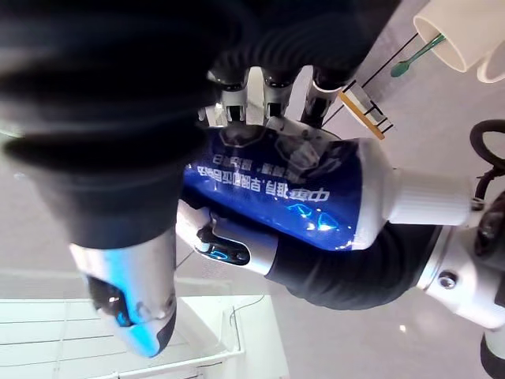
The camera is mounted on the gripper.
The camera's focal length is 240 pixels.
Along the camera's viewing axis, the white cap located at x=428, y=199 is 11 centimetres out.
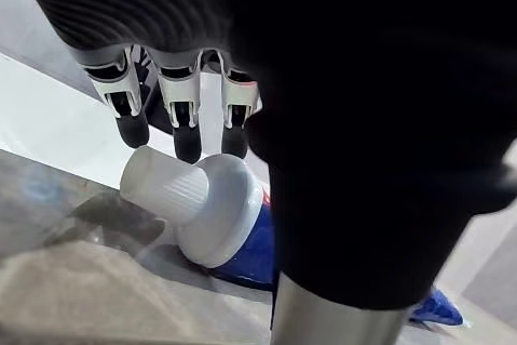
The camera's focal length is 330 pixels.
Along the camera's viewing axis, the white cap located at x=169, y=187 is 11 centimetres out.
